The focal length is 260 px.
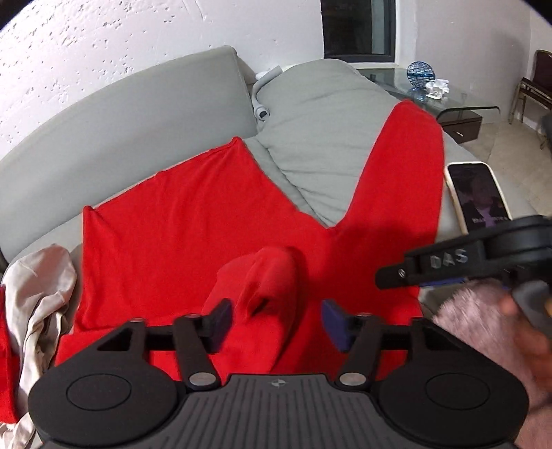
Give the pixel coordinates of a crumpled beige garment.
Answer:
(38, 294)

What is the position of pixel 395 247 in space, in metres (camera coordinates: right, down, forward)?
(0.140, 0.006, 0.283)

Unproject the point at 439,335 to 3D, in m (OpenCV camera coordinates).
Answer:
(0.059, 0.034, 0.075)

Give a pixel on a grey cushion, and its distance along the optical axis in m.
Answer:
(328,114), 0.445 m

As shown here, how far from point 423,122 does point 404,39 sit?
3.037 feet

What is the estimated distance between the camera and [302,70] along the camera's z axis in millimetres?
551

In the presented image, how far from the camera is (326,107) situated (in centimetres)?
45.7

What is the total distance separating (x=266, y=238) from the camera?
339 millimetres

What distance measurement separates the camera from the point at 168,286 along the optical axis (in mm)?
307

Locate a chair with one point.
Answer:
(535,86)

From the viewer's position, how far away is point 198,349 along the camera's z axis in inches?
2.92

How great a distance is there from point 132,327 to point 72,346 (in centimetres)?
26.2

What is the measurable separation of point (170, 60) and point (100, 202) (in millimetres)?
417

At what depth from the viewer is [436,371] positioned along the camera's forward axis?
5.5 cm

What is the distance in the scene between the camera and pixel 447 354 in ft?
0.201

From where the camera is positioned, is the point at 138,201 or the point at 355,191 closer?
the point at 355,191

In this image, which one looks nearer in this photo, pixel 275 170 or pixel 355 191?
pixel 355 191

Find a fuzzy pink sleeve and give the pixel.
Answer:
(483, 328)

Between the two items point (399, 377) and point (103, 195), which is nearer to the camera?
point (399, 377)

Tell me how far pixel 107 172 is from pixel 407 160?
0.660 metres

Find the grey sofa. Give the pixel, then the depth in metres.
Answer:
(121, 114), 0.490 metres

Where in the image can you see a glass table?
[449,100]

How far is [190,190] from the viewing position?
0.448 meters
